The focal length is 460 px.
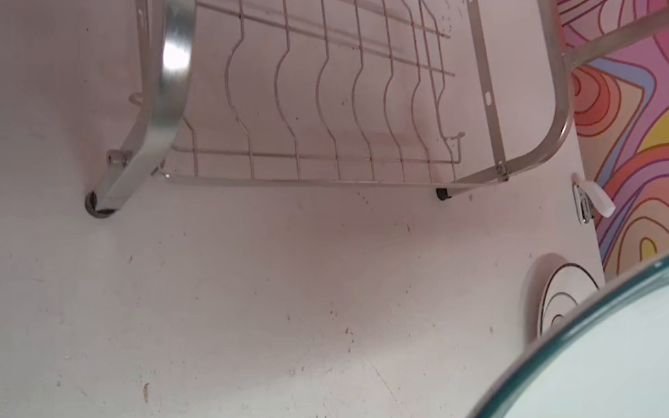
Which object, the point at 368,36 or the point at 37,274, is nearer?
the point at 37,274

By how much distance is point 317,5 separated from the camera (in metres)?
0.409

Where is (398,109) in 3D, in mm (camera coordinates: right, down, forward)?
(66, -92, 450)

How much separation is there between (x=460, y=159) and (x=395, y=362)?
221mm

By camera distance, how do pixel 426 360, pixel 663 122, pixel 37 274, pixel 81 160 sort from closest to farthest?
pixel 37 274, pixel 81 160, pixel 426 360, pixel 663 122

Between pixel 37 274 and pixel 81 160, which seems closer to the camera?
pixel 37 274

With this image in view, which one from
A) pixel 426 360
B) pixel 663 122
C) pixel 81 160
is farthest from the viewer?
pixel 663 122

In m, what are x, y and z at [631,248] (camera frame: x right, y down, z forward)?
(0.485, 0.060, 0.696)

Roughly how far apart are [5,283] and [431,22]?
1.450 ft

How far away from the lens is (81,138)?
0.930 feet

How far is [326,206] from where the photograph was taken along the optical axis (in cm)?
37.9

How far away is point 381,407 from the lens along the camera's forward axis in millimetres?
376

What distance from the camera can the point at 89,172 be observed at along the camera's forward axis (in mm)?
282

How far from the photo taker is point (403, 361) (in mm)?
399

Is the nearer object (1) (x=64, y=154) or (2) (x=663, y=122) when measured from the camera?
(1) (x=64, y=154)

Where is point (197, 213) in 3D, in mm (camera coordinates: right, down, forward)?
(-87, 3, 317)

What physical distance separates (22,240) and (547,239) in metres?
0.552

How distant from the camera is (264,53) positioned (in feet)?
1.207

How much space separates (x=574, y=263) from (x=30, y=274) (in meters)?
0.618

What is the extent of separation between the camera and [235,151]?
0.338 m

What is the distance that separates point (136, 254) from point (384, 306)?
20.0cm

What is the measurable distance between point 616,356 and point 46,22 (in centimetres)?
32.3

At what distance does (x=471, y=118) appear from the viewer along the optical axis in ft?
1.723
